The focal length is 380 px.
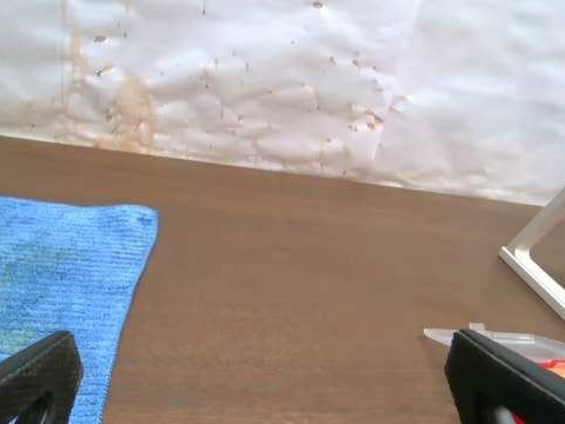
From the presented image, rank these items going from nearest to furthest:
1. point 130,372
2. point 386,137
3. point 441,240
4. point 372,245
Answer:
point 130,372 < point 372,245 < point 441,240 < point 386,137

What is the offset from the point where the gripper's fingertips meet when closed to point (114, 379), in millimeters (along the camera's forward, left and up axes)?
(159, 109, -80)

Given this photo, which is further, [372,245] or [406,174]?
[406,174]

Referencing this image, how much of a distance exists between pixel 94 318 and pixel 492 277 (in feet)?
1.45

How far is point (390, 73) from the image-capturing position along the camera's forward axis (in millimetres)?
583

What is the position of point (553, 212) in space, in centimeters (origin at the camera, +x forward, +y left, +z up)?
(46.3, -31.3, -0.1)

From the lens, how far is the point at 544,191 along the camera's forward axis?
712mm

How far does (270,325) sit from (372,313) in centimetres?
10.6

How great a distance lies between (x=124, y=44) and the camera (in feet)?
1.69

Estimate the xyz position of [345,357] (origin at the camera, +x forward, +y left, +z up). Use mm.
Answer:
(319, -51, -120)

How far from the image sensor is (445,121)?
0.63 m

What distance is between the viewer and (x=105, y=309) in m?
0.30

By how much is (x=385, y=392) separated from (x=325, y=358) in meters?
0.05

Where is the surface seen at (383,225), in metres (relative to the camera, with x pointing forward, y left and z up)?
(0.537, -0.137, -0.019)

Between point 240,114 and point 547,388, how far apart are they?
0.55 metres

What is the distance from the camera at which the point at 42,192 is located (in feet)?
1.43

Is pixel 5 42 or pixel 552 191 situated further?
pixel 552 191

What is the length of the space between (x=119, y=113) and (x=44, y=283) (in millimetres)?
325

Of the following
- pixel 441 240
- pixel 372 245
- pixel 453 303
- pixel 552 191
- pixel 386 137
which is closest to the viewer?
pixel 453 303

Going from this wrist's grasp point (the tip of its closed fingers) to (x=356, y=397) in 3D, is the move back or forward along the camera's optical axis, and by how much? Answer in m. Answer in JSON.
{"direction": "forward", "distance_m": 0.192}

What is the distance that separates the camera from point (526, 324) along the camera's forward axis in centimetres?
41.0

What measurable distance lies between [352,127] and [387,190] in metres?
0.12

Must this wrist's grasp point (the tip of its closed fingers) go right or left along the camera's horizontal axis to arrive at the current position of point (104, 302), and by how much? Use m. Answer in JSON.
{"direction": "left", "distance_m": 0.141}

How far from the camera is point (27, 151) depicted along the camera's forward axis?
52.0 centimetres

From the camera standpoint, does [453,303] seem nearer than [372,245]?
Yes

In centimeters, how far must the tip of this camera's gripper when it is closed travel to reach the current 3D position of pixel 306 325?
25.6

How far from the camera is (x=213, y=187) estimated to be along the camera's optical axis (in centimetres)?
53.3
